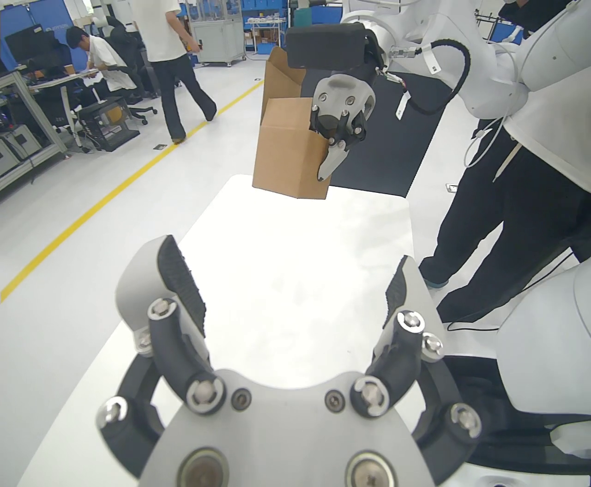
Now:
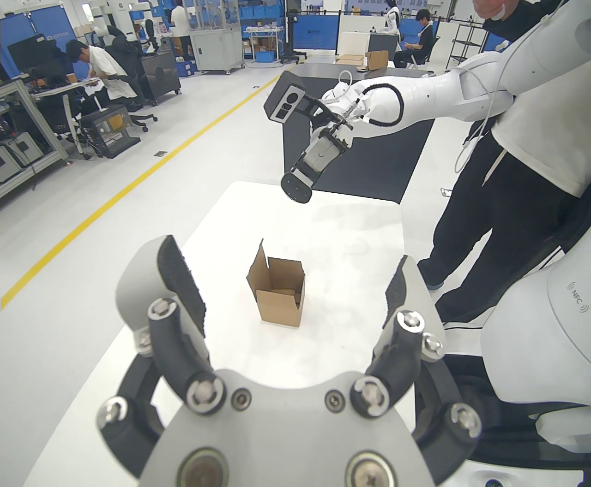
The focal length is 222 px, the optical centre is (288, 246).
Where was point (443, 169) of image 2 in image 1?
[448, 163]
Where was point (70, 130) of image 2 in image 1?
[69, 122]
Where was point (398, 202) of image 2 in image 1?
[403, 196]
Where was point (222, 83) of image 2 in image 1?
[223, 75]
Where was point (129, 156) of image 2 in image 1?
[128, 149]
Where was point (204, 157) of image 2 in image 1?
[204, 150]
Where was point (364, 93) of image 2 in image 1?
moved
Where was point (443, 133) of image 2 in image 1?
[450, 126]
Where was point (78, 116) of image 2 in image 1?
[77, 108]
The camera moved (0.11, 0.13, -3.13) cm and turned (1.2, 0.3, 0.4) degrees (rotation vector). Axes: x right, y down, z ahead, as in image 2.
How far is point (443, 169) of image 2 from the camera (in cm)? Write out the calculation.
In image 1: (448, 163)
Lens distortion: too large to triangulate
Depth ≈ 212.6 cm
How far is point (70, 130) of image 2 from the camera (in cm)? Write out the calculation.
In image 1: (69, 122)
Lens distortion: too large to triangulate
Depth ≈ 222.5 cm
